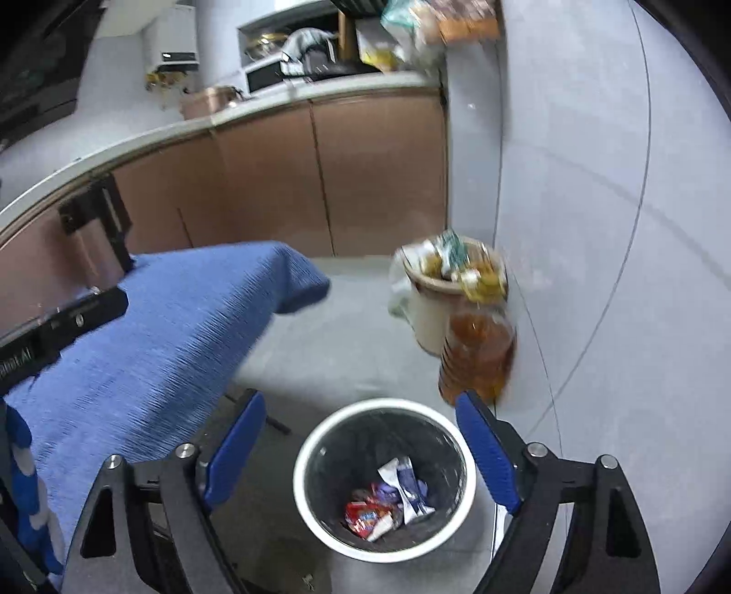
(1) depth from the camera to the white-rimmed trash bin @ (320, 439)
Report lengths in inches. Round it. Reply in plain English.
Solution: The distance between the lens and the white-rimmed trash bin @ (320, 439) is 15 in.
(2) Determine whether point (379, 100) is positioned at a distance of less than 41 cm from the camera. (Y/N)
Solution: N.
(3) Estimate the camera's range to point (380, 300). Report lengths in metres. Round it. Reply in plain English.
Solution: Point (380, 300) appears at a camera distance of 1.06 m.
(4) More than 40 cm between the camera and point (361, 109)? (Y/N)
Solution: Y.
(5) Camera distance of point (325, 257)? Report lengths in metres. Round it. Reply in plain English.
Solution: The estimated depth of point (325, 257) from the camera is 1.18 m.
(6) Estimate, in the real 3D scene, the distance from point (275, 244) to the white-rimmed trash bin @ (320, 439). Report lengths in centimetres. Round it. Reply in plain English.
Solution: The straight-line distance between point (275, 244) and the white-rimmed trash bin @ (320, 439) is 31 cm.
